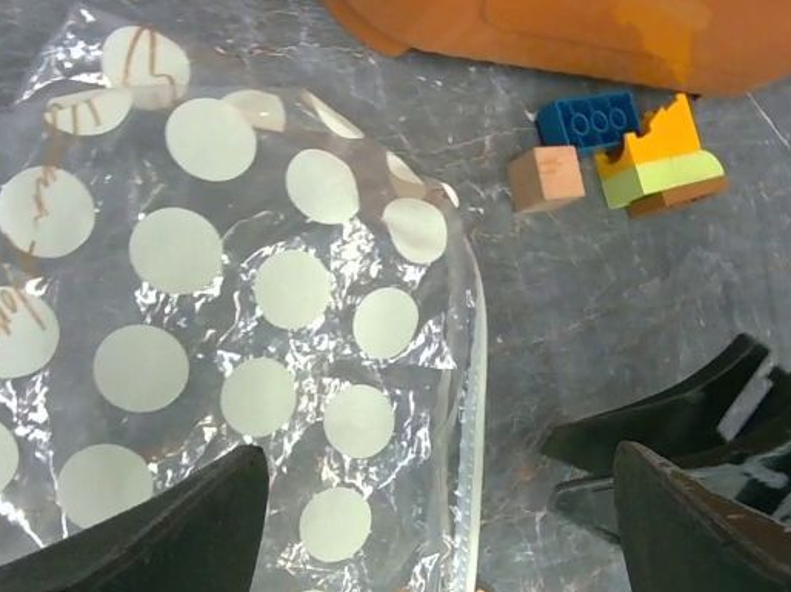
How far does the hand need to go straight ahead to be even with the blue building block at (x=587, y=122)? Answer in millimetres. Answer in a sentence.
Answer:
In the gripper's forward direction, the gap from the tips to the blue building block at (x=587, y=122) measures 284 mm.
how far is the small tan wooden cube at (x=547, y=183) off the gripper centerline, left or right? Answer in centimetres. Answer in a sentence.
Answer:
Seen from the wrist camera, the small tan wooden cube at (x=547, y=183) is offset from the fingertips by 6.0 cm right.
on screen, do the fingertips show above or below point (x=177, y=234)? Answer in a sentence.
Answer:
In the picture, the fingertips are below point (x=177, y=234).
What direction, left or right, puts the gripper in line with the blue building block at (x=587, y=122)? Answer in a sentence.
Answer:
With the gripper as reference, the blue building block at (x=587, y=122) sits to the right.
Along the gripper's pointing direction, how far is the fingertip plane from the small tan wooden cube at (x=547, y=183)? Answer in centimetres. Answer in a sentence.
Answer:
Depth-wise, along the approach, the small tan wooden cube at (x=547, y=183) lies in front of the fingers by 23.3 cm.
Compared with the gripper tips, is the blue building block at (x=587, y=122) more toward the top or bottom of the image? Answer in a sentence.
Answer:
The blue building block at (x=587, y=122) is nearer the top of the image than the gripper tips.
